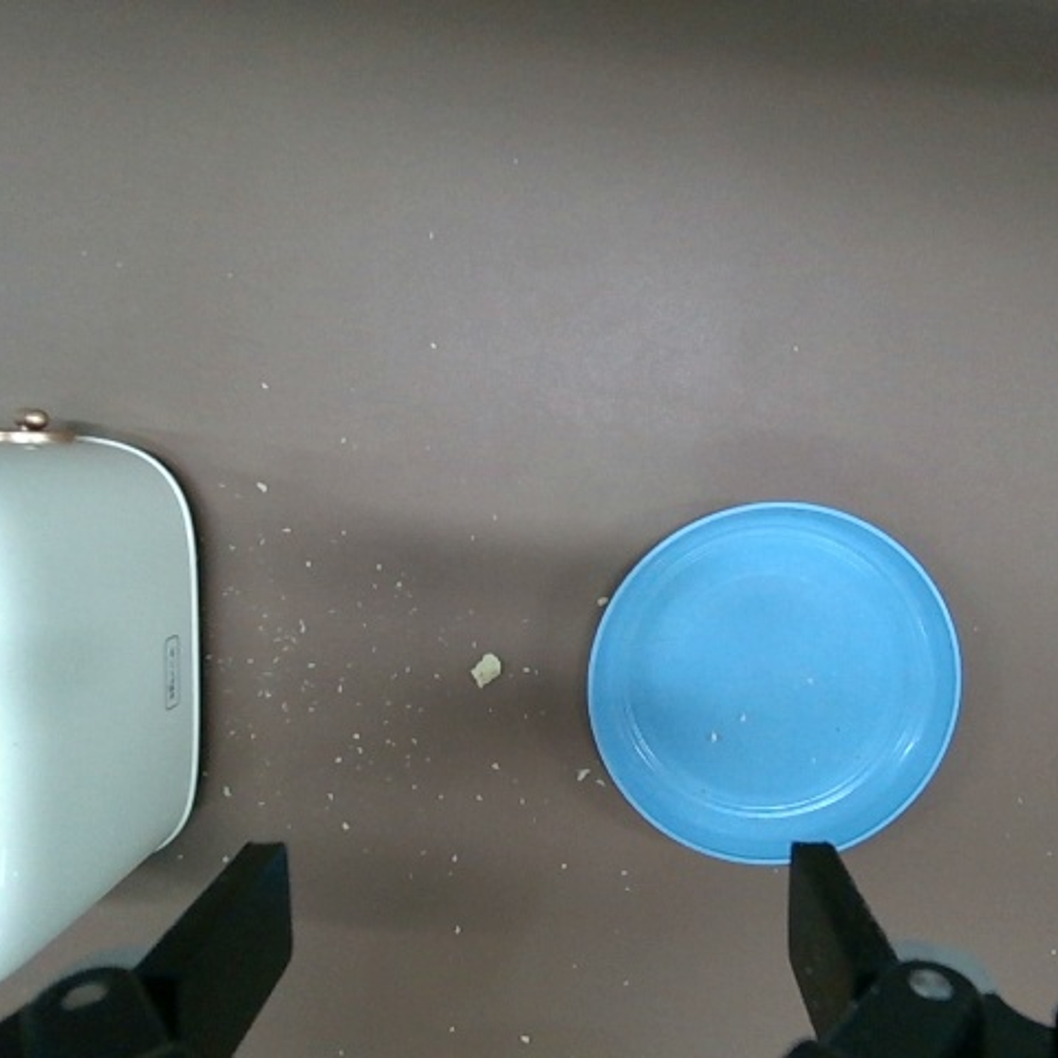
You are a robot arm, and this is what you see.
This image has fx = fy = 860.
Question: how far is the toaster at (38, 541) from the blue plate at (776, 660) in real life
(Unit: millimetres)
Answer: Around 352 millimetres.

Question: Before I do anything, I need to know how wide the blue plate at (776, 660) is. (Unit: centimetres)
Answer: That'd be about 19.8 centimetres.

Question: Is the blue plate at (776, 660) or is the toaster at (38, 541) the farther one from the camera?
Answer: Looks like the blue plate.

